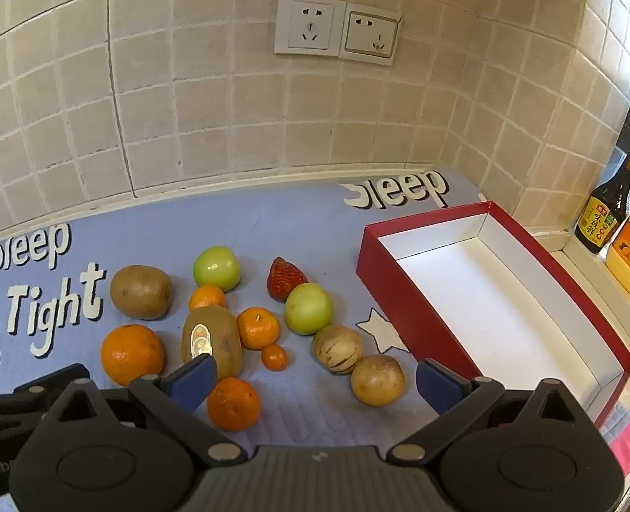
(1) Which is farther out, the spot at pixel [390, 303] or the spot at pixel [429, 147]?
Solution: the spot at pixel [429, 147]
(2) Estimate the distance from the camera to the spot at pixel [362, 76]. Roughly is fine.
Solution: 0.39 metres
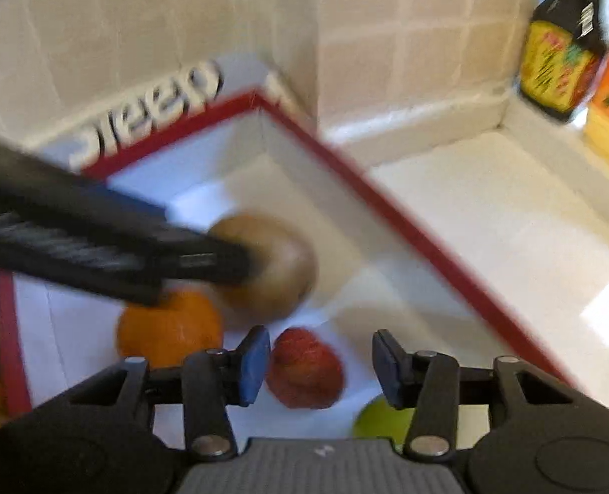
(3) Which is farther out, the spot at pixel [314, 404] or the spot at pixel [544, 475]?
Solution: the spot at pixel [314, 404]
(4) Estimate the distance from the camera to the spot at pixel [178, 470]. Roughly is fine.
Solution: 0.05 metres
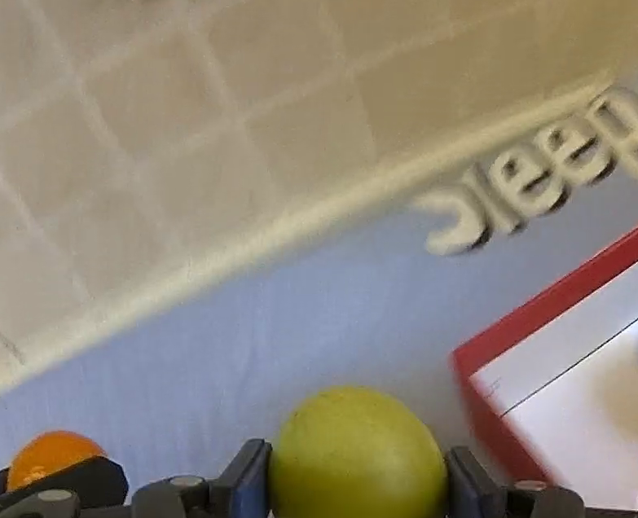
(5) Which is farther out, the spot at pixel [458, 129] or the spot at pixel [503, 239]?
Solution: the spot at pixel [458, 129]
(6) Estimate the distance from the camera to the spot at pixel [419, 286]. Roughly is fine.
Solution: 0.36 metres
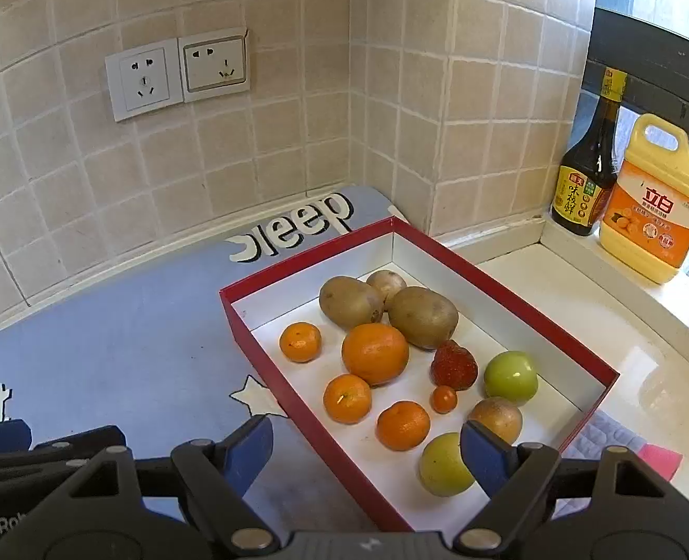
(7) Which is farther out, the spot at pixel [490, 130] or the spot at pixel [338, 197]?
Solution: the spot at pixel [338, 197]
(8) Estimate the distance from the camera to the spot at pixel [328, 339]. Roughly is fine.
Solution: 0.39 metres
